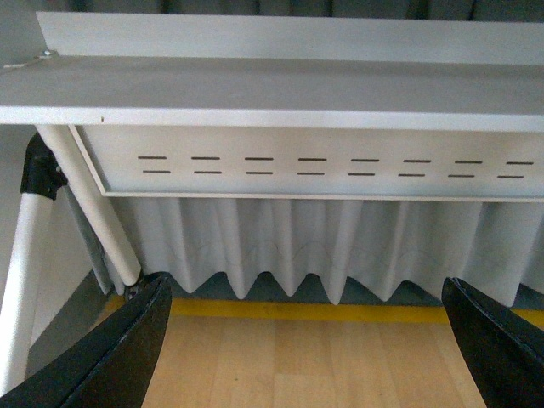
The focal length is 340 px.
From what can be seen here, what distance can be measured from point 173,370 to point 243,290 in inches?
8.47

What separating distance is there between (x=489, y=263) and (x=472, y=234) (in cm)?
10.5

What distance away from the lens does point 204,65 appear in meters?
0.50

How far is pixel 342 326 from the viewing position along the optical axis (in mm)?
770

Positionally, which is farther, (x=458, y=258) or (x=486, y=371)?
(x=458, y=258)

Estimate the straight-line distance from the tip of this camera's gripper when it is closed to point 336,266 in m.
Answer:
0.65

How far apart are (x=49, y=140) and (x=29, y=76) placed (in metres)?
0.09

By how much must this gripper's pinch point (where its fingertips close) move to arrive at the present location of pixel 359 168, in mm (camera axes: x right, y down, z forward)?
(142, -90, 478)

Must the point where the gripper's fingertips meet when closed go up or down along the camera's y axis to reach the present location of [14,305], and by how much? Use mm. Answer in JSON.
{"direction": "down", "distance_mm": 106}

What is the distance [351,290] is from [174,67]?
62.5cm

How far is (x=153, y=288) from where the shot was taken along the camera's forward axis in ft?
0.30

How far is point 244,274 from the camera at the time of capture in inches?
29.61

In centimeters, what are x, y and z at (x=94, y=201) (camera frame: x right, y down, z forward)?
(-30.7, -1.4, 58.6)

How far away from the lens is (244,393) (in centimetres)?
63.6

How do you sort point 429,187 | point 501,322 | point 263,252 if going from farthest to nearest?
point 263,252 → point 429,187 → point 501,322

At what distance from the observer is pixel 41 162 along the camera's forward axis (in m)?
0.50

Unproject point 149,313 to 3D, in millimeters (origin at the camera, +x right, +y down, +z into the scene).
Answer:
(-30, 26, 84)

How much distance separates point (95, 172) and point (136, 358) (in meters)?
0.54

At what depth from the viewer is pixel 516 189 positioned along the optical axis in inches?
23.84

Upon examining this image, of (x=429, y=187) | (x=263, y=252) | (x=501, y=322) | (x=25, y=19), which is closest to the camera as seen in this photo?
(x=501, y=322)

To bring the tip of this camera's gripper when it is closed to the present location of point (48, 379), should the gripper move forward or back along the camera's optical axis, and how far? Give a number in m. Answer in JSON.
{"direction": "back", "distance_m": 0.039}

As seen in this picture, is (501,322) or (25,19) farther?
(25,19)

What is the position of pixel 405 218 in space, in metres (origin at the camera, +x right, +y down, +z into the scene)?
(0.267, 0.018, 0.679)

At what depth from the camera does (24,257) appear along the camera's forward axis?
45.1 centimetres

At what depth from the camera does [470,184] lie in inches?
23.53

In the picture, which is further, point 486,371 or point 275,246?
point 275,246

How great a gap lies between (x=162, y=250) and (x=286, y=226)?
11.65 inches
